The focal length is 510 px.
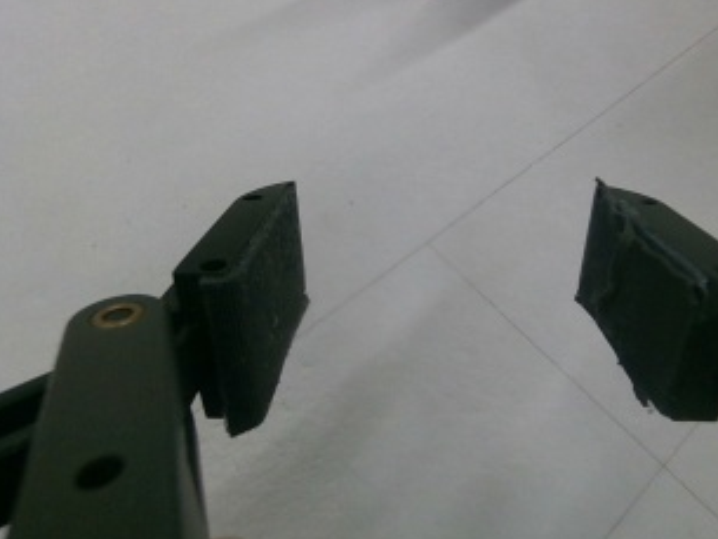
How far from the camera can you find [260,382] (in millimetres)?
89

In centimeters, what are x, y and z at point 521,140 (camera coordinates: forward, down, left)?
(18.6, -4.9, -6.1)

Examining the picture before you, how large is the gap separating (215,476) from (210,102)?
0.138m

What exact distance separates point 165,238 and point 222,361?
0.097 meters

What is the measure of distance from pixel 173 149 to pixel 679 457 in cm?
18.8

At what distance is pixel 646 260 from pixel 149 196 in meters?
0.154

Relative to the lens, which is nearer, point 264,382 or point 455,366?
point 264,382

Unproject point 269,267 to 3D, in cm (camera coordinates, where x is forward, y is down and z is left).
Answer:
(9.2, 0.0, 1.6)

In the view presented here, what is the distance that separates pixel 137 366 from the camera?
7.0 centimetres

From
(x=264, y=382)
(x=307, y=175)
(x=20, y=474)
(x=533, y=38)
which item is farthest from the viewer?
(x=533, y=38)

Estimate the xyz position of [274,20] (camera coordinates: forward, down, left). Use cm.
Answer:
(22.8, -11.0, 3.7)

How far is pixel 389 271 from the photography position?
0.160 meters

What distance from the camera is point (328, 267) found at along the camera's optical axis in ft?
0.530

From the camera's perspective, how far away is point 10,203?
0.178 meters

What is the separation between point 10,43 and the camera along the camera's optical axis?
222 millimetres

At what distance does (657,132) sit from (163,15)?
21.3 centimetres

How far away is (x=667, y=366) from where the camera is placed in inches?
3.05

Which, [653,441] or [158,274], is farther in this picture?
[158,274]

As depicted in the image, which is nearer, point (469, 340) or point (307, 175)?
point (469, 340)

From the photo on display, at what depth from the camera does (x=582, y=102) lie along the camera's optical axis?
0.193m

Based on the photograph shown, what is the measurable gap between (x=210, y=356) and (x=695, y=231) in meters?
0.084

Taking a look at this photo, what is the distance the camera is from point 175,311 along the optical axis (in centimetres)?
8.4

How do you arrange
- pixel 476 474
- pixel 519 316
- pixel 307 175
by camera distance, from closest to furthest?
1. pixel 476 474
2. pixel 519 316
3. pixel 307 175
